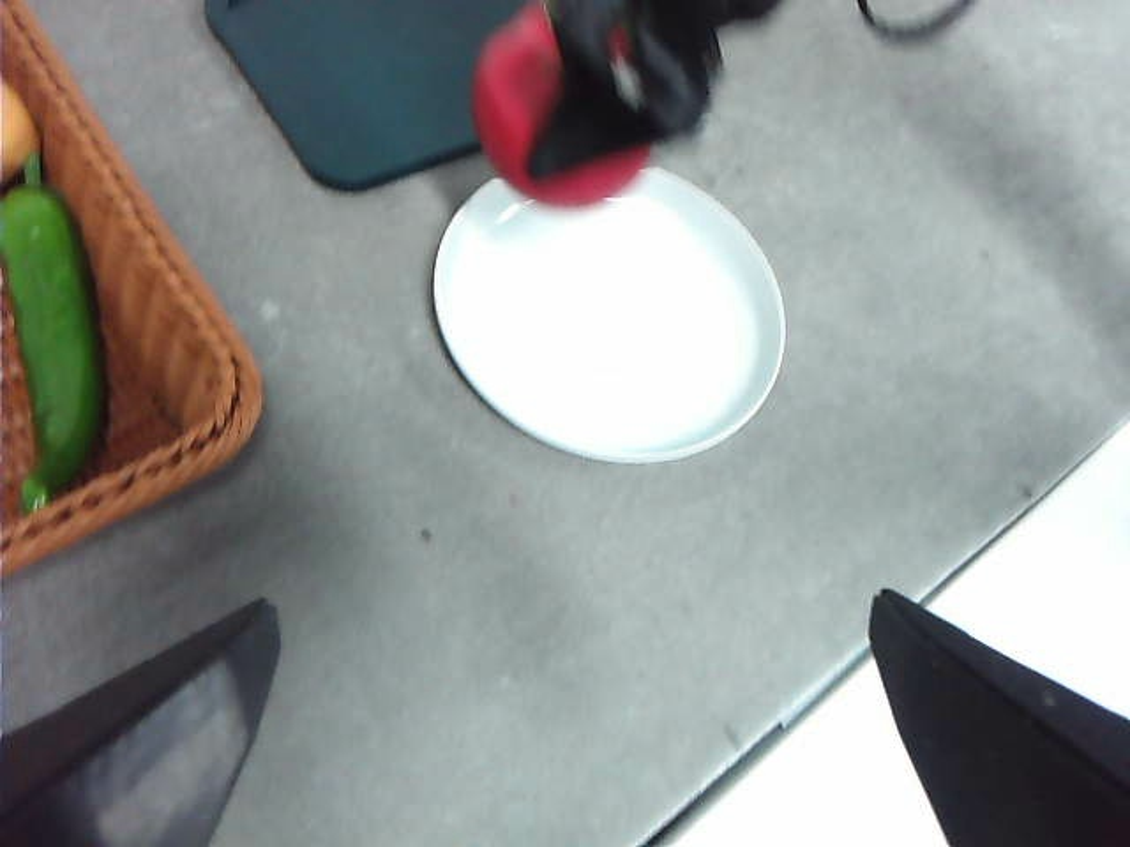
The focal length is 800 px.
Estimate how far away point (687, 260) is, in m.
0.456
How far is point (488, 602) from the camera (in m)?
0.353
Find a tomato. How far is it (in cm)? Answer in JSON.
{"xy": [521, 115], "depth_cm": 31.1}
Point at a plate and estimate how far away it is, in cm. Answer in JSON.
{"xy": [618, 337], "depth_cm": 42.4}
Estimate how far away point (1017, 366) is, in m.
0.480
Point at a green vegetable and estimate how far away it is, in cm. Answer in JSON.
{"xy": [53, 337], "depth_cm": 32.7}
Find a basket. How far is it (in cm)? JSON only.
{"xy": [168, 337], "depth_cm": 32.6}
